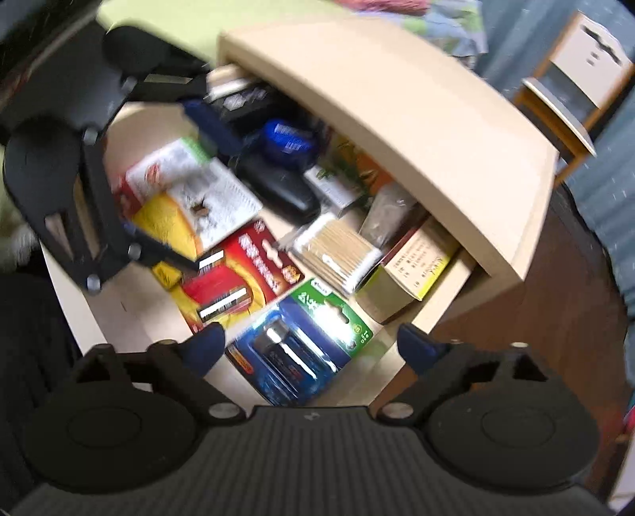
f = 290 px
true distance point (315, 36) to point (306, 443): 35.7 centimetres.
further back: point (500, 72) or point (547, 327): Point (500, 72).
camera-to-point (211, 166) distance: 27.3 centimetres.
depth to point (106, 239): 11.2 centimetres.
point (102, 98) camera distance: 10.4 centimetres.
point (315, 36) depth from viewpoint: 27.3 centimetres.
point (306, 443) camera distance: 4.2 centimetres.
